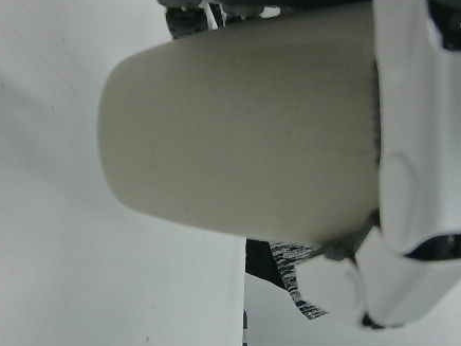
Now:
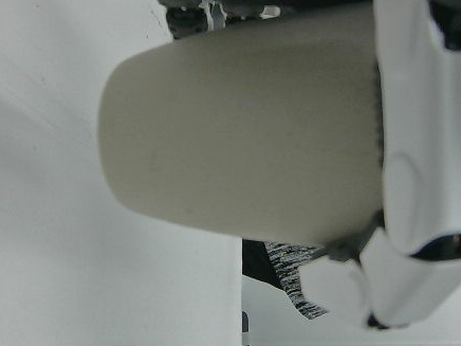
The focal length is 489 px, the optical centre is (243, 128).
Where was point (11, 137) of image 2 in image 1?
[29, 93]
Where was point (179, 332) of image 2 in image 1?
[184, 318]
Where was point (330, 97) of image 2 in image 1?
moved
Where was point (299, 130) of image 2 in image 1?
moved
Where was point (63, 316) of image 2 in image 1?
[73, 286]
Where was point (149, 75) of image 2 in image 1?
moved
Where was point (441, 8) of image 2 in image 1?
on the gripper
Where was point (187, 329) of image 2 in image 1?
[192, 316]
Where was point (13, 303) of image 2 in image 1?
[24, 264]
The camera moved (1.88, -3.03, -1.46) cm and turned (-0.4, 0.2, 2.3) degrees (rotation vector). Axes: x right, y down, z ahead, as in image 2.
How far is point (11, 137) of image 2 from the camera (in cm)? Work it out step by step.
Match in image 1: (29, 93)
Lens distortion: small
Without the rotation = (29, 93) rotated by (0.4, -0.2, -2.3) degrees = (26, 98)
Disparity in y = 98 − 137 = -39 px
Pixels from centre = 98 − 128 = -30 px
Depth = (focal length × move down − pixels from centre × move ahead) ÷ disparity = (489 × (-3.03) − (-30) × (-1.46)) ÷ (-39) = (-1481.67 − 43.8) ÷ (-39) = -1525.47 ÷ (-39) = 39.1 cm
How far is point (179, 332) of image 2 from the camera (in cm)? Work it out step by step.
Match in image 1: (184, 318)
Lens distortion: small
Without the rotation = (184, 318) rotated by (0.4, -0.2, -2.3) degrees = (190, 316)
Disparity in y = 316 − 332 = -16 px
Pixels from centre = 316 − 128 = 188 px
Depth = (focal length × move down − pixels from centre × move ahead) ÷ disparity = (489 × (-3.03) − 188 × (-1.46)) ÷ (-16) = (-1481.67 − (-274.48)) ÷ (-16) = -1207.19 ÷ (-16) = 75.4 cm
